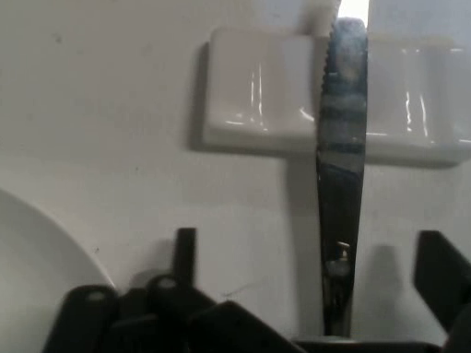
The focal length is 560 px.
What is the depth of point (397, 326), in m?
0.209
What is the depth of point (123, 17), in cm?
22.5
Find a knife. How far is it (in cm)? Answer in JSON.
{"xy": [343, 101], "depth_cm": 20.3}
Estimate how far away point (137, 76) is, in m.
0.221
